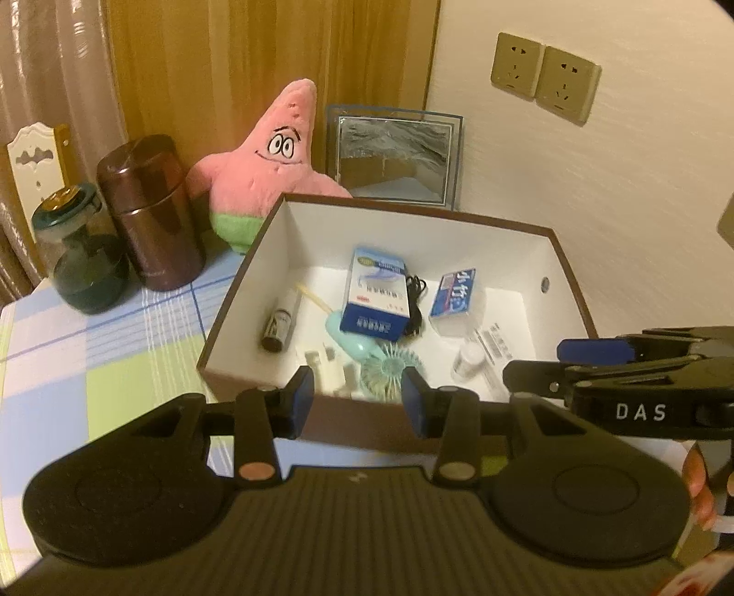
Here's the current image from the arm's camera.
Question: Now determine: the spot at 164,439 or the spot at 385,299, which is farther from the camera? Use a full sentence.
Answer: As for the spot at 164,439 and the spot at 385,299, the farther away is the spot at 385,299.

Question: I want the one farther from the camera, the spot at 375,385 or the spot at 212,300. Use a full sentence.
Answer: Of the spot at 375,385 and the spot at 212,300, the one farther from the camera is the spot at 212,300.

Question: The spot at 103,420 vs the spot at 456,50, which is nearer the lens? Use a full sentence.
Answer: Between the spot at 456,50 and the spot at 103,420, the nearer to the camera turns out to be the spot at 103,420.

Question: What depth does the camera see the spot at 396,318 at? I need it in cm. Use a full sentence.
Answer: From where the picture was taken, the spot at 396,318 is about 34.0 cm away.

